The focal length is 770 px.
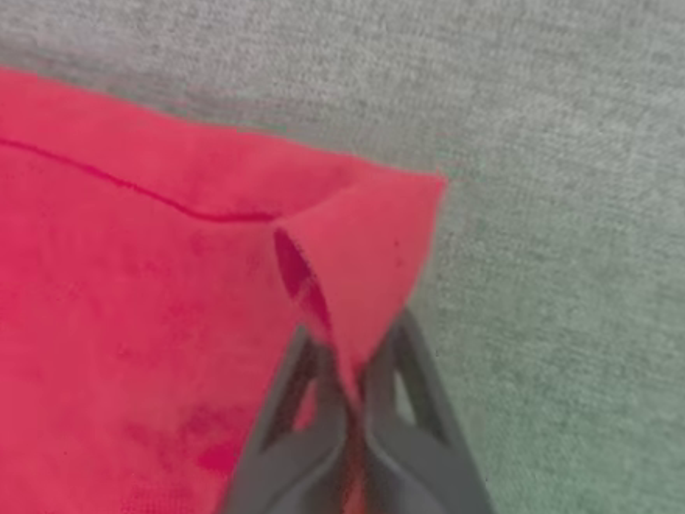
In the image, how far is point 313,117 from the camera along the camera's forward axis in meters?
0.139

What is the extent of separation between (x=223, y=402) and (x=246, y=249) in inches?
0.99

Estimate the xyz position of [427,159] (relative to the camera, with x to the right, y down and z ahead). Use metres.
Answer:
(0.015, -0.017, 0.138)

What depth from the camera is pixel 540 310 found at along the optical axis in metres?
0.134

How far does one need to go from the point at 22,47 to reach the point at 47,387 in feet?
0.212

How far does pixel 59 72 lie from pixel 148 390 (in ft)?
0.205

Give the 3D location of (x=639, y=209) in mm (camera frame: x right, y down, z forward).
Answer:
(52, -8, 135)

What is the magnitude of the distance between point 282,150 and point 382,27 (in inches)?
1.24

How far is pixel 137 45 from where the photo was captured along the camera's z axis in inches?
5.59

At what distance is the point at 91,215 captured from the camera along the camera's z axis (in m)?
0.133

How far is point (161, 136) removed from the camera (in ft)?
0.433

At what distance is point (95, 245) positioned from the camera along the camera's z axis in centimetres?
13.3

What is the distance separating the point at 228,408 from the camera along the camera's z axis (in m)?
0.126

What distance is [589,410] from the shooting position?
13.3 cm

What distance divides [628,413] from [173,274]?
81 millimetres

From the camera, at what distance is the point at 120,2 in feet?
0.470

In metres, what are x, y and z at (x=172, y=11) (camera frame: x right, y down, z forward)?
(-0.033, -0.047, 0.142)
